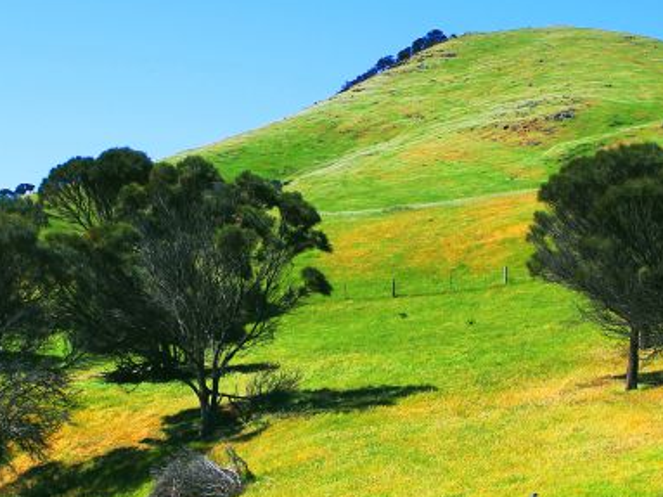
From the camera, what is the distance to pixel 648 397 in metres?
35.4

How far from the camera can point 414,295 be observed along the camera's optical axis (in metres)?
71.7

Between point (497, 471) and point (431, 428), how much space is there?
8.09 meters

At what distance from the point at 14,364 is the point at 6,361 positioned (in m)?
1.99

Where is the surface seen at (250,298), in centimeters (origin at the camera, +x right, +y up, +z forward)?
(-433, -271, 4659)

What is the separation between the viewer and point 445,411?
39.2 meters

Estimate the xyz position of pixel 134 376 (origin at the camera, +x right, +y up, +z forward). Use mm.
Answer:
(-11710, -7656, 52125)

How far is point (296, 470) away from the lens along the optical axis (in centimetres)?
3383

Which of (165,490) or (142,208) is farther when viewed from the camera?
(142,208)

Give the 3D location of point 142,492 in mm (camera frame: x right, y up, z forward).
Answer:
(-8151, -10584, 37626)

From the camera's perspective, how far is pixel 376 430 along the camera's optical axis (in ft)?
123

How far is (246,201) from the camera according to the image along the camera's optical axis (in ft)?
165

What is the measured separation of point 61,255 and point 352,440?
707 inches

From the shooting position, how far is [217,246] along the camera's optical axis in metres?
44.4

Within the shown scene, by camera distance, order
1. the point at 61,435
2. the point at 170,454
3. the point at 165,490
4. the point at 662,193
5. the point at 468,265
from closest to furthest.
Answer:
1. the point at 662,193
2. the point at 165,490
3. the point at 170,454
4. the point at 61,435
5. the point at 468,265

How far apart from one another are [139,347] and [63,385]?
21.0 feet

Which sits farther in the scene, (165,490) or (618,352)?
(618,352)

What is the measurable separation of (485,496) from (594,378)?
60.1 feet

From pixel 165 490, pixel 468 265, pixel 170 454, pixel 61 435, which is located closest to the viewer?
pixel 165 490

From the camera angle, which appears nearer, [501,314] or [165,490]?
[165,490]

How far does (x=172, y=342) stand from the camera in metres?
47.2

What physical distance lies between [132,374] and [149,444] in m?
8.06

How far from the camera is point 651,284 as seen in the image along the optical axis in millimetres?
27509
